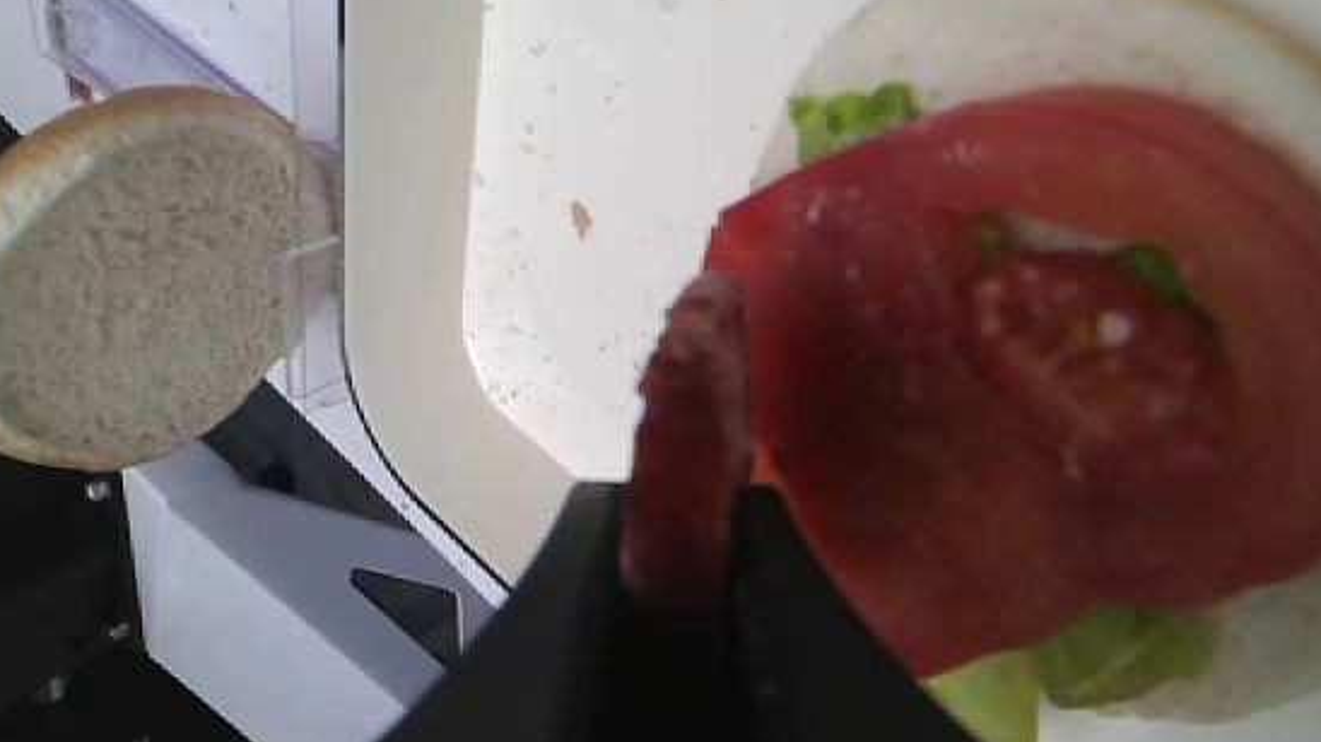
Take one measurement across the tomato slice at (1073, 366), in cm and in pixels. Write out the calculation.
True size ≈ 5.5 cm
Edge pixels: (999, 99), (1139, 600)
Size in pixels = √((1139 − 999)² + (600 − 99)²) = 520 px
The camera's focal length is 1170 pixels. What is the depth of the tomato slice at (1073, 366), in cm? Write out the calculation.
Depth = focal length × true size ÷ size in pixels = 1170 × 5.5 ÷ 520 = 12.4 cm
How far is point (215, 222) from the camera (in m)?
0.249
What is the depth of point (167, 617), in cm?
41.4
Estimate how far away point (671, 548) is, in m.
0.097
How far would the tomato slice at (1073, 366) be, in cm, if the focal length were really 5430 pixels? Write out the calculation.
Depth = focal length × true size ÷ size in pixels = 5430 × 5.5 ÷ 520 = 57.4 cm
